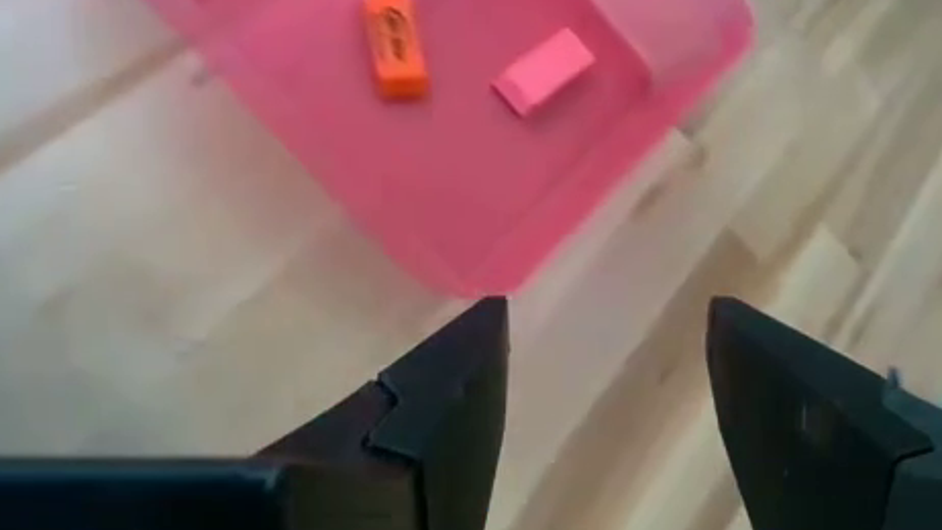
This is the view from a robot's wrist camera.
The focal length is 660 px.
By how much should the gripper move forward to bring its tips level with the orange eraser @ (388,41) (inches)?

8 in

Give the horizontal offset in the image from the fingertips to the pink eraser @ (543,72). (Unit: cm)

left 2 cm

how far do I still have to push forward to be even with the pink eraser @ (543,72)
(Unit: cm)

23 cm

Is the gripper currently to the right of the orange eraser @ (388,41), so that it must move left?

yep

